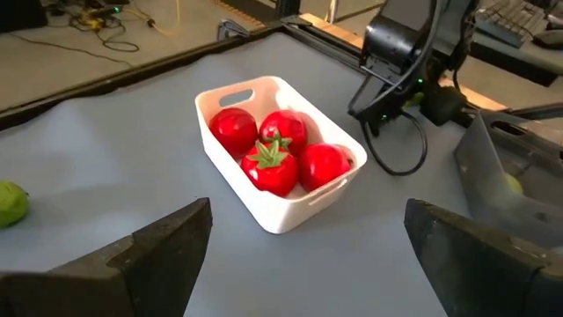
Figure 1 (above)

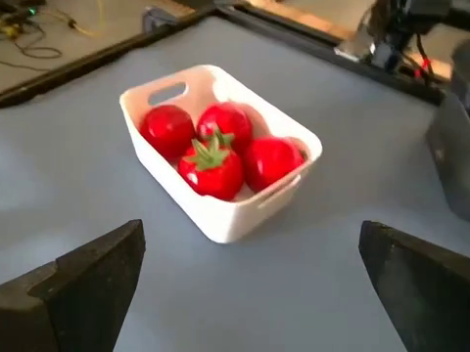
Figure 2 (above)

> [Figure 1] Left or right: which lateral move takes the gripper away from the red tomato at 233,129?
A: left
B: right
B
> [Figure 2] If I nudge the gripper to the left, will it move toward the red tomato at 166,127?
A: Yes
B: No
A
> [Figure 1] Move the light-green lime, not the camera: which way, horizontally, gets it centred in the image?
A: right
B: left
A
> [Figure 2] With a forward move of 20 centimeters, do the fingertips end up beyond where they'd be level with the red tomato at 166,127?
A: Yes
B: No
B
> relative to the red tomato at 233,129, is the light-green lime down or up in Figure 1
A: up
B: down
B
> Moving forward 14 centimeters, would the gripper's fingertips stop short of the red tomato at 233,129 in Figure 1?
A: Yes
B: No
A
